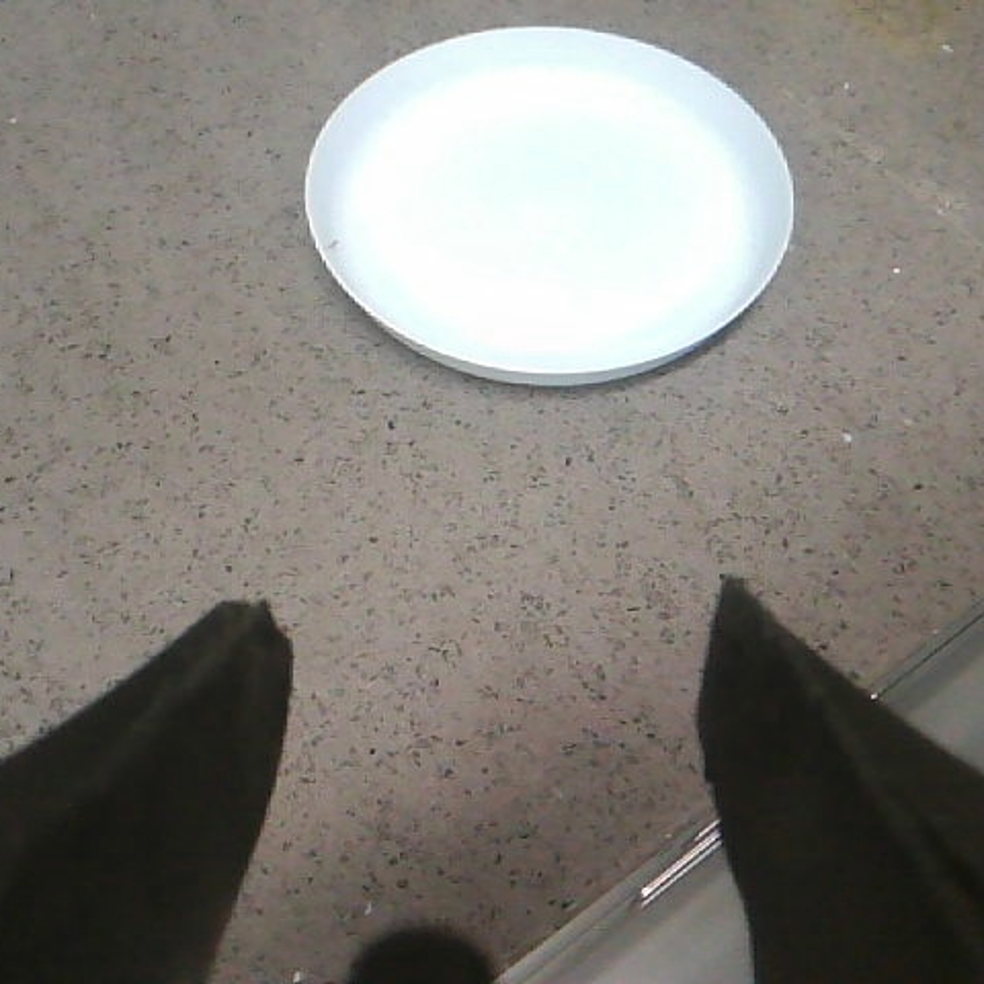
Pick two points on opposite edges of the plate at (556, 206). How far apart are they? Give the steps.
True size: about 18.2 cm
Edges: (306, 206), (792, 206)
Apparent size = 792 - 306 = 486 px
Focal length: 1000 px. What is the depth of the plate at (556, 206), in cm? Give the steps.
Depth = focal length * true size / apparent size = 1000 * 18.2 / 486 = 37.4 cm
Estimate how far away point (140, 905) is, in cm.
8.3
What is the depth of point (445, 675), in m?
0.297
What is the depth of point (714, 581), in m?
0.314
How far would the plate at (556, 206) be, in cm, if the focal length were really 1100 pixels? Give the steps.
Depth = focal length * true size / apparent size = 1100 * 18.2 / 486 = 41.2 cm
